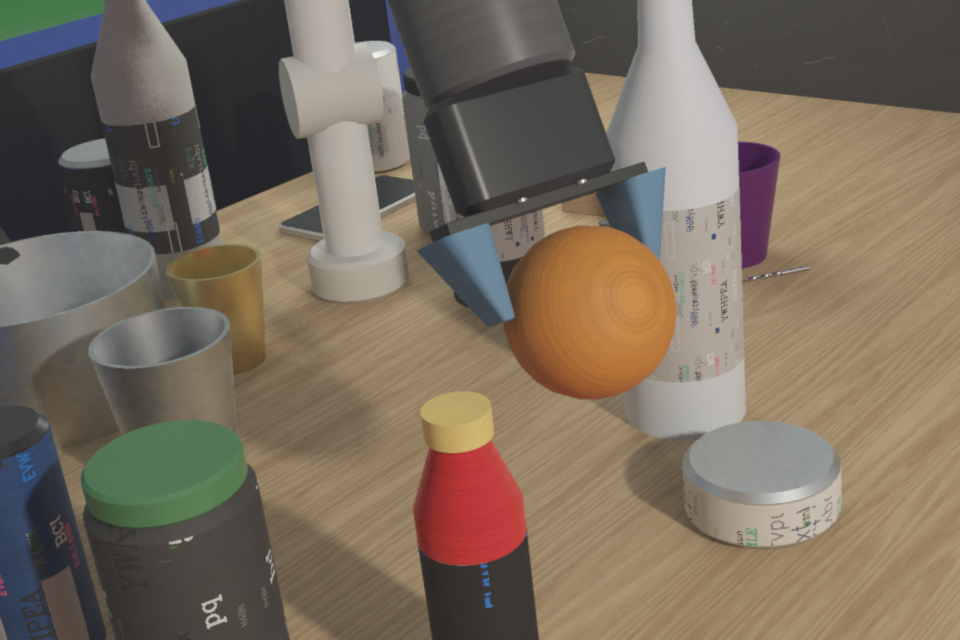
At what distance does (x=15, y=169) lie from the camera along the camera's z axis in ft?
4.927

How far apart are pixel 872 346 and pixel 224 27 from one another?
102.0 centimetres

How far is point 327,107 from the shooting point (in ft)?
3.353

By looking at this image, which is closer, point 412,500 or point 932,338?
point 412,500

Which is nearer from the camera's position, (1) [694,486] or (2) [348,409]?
(1) [694,486]

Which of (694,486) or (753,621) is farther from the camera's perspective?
(694,486)

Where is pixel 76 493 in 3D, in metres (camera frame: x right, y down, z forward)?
(-0.254, 0.109, 0.857)

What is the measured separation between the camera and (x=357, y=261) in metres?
1.070

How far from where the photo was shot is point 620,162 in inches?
30.71

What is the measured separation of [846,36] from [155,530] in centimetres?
104.8

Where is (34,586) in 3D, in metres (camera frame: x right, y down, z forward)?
(-0.216, 0.129, 0.661)

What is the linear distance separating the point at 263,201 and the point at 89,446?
0.475 meters

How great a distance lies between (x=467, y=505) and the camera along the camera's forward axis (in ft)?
1.874

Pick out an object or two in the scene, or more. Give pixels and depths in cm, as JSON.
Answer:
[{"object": "jar", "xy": [181, 536], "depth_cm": 57.4}, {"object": "bottle", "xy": [471, 528], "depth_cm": 57.2}]

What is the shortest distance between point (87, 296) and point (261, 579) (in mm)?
494

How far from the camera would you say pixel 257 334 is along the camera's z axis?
98.7 cm

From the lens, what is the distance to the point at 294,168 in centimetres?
180.3

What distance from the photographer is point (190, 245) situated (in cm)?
112.1
